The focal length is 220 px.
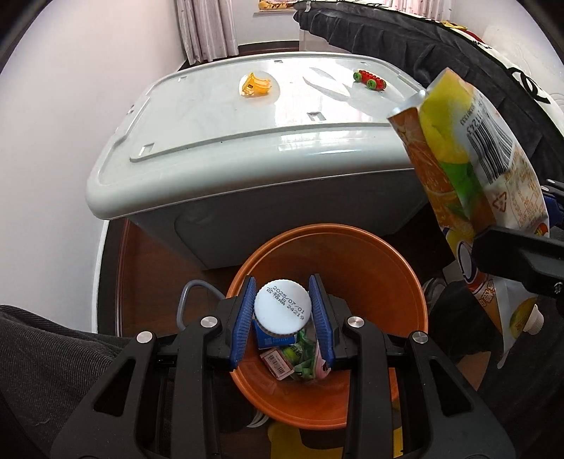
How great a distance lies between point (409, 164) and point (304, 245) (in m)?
0.169

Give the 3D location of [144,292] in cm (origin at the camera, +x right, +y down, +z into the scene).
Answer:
(-38.8, 17.2, 49.1)

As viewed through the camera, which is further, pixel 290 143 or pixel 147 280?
pixel 147 280

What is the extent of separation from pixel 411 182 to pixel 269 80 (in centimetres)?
29.3

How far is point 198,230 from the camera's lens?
1.031 ft

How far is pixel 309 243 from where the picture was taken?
278 millimetres

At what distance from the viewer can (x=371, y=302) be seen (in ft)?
0.986

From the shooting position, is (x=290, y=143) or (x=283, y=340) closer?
(x=290, y=143)

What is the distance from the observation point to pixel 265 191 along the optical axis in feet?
0.834

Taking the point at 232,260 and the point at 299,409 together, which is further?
the point at 232,260

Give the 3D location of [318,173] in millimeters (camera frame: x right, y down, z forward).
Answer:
(34, -56, 210)

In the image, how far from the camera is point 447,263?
19.20 inches

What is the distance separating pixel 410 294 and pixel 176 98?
0.489 meters

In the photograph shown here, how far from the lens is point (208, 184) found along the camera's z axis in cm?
19.6

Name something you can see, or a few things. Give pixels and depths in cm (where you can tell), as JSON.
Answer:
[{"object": "round orange plastic bin", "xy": [388, 282], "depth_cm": 26.4}, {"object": "white screw cap", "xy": [283, 310], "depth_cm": 10.6}, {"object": "grey plastic storage box", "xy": [219, 134], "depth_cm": 23.4}, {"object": "crinkled orange-and-yellow juice pouch", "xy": [469, 176]}]

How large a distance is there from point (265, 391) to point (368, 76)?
53.2 cm

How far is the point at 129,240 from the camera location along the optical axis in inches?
22.39

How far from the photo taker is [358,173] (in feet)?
0.714
